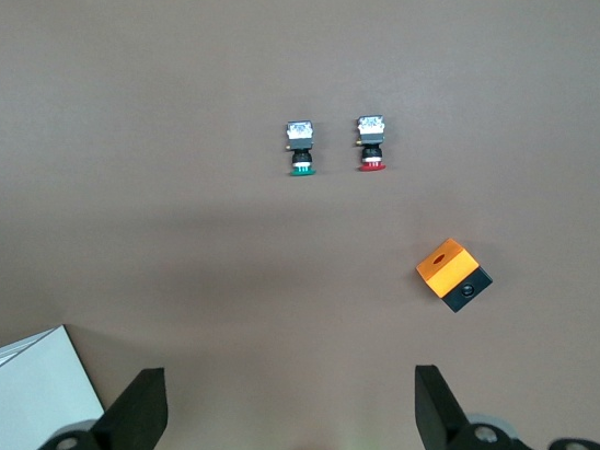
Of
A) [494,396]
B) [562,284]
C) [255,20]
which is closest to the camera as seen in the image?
[255,20]

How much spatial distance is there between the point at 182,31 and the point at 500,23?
1.520 feet

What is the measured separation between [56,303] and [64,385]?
134mm

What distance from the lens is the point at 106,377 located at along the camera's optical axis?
741 mm

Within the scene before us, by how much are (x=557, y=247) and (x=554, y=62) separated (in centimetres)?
28.0

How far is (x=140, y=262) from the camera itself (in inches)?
27.43

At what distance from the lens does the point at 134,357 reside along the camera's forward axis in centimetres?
73.1

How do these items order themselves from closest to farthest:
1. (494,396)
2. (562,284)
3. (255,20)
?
(255,20), (562,284), (494,396)

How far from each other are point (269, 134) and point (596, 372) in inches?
26.13

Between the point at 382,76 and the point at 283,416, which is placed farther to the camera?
the point at 283,416

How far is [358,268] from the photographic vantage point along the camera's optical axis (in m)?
0.675

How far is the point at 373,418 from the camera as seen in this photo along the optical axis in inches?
28.56

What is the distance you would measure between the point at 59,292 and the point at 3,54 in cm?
37.8

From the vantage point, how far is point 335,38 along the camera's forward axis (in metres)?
0.610

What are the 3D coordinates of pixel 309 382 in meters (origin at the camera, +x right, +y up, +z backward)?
(0.016, -0.267, -0.720)

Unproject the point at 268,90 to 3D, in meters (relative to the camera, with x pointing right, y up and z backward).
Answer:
(-0.046, 0.201, -0.631)

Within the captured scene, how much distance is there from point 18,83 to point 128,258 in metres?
0.312

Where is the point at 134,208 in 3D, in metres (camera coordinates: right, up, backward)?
(-0.262, 0.026, -0.680)

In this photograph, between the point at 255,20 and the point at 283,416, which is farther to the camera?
the point at 283,416

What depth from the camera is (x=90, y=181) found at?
0.676m

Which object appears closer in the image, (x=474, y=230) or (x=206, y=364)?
(x=474, y=230)

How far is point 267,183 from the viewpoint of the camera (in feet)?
2.161

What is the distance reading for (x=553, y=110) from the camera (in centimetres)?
60.7
